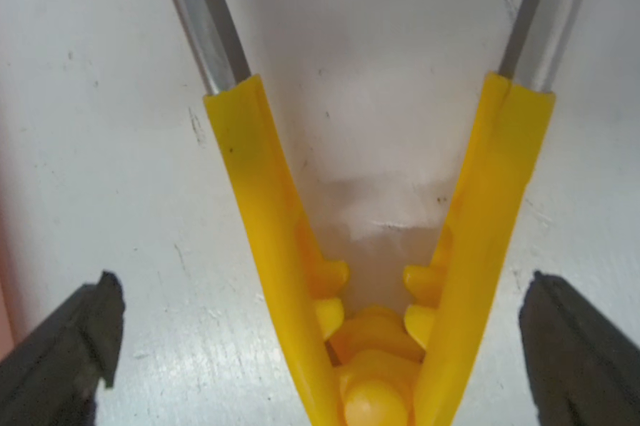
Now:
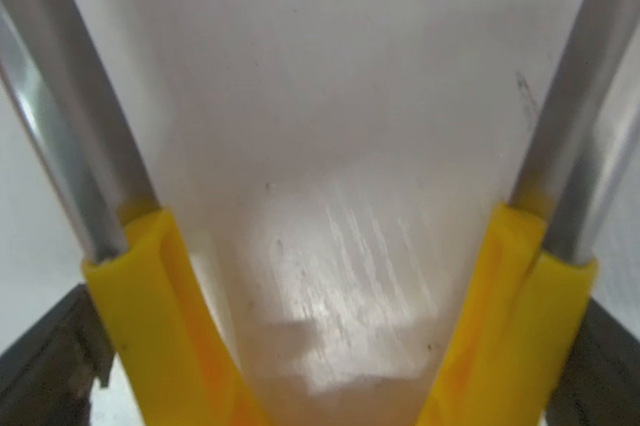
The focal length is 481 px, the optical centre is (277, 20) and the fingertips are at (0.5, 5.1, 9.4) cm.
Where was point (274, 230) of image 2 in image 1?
[324, 105]
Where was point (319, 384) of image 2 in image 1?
[359, 232]
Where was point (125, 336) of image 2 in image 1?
[230, 142]
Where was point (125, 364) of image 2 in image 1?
[227, 163]
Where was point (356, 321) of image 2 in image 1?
[384, 179]
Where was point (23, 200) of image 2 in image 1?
[145, 81]
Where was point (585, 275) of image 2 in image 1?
[546, 99]
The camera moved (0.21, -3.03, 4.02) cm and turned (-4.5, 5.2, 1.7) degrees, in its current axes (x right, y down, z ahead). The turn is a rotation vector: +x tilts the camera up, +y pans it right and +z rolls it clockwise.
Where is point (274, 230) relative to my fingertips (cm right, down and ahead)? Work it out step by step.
Match in image 1: (324, 105)
Lens distortion: small
Without the rotation = (324, 105) rotated by (4.5, -5.2, -1.7) degrees = (282, 65)
Parallax in y = 65 - 230 = -165 px
Pixels from centre = 65 - 20 = 45 px
Depth = (focal length * move down - pixels from centre * move ahead) / parallax = (481 * (-3.03) - 45 * 4.02) / (-165) = (-1457.43 - 180.9) / (-165) = -1638.33 / (-165) = 9.9 cm
Right of the camera ~ -0.1 cm
Down from the camera ~ 4.1 cm
Offset = (right, down, depth) - fingertips = (-0.1, 4.1, 9.9) - (0.5, 5.1, 9.4) = (-0.6, -1.0, 0.5) cm
Between the fingers? maybe
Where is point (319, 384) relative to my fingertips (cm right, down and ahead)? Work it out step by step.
Match in image 1: (359, 232)
Lens distortion: small
Without the rotation = (359, 232) rotated by (4.5, -5.2, -1.7) degrees = (318, 184)
Parallax in y = 184 - 384 = -200 px
Pixels from centre = 184 - 20 = 164 px
Depth = (focal length * move down - pixels from centre * move ahead) / parallax = (481 * (-3.03) - 164 * 4.02) / (-200) = (-1457.43 - 659.28) / (-200) = -2116.71 / (-200) = 10.6 cm
Right of the camera ~ 0.9 cm
Down from the camera ~ 7.5 cm
Offset = (right, down, depth) - fingertips = (0.9, 7.5, 10.6) - (0.5, 5.1, 9.4) = (0.4, 2.4, 1.2) cm
Between the fingers? no
